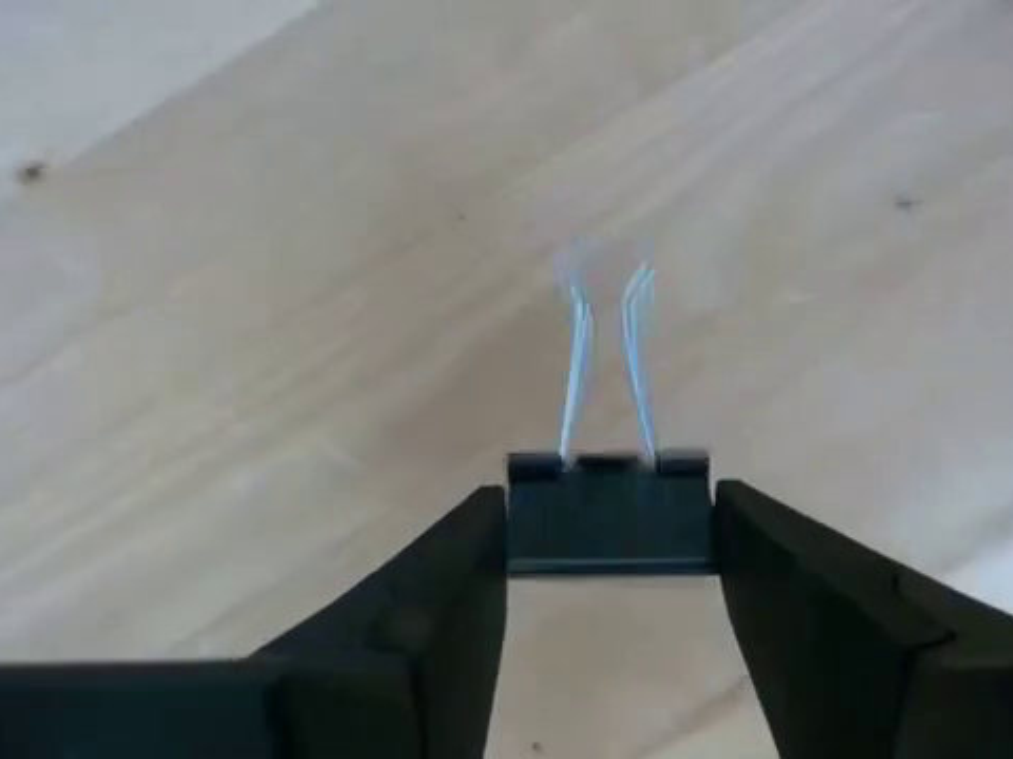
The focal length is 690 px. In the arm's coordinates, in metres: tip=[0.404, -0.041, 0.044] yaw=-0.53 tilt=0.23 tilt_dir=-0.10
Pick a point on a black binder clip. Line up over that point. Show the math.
Black binder clip: at (606, 517)
Spot straight below the gripper: (604, 505)
Offset right in the image ~ -0.003 m
Offset up in the image ~ 0.003 m
Image right, in the arm's axes = (cos(yaw), sin(yaw)) = (cos(-0.53), sin(-0.53)) = (0.863, -0.506)
Image up, in the arm's axes = (-sin(yaw), cos(yaw)) = (0.506, 0.863)
Move = offset right * image right + offset up * image up = -0.003 * (0.863, -0.506) + 0.003 * (0.506, 0.863) = (-0.001, 0.004) m
Goal = tip + move = (0.404, -0.041) + (-0.001, 0.004) = (0.403, -0.037) m
Length of the move = sqrt((-0.001)**2 + 0.004**2) = 0.004 m
Already lined up (within 0.02 m)? 0.004 < 0.02, so yes
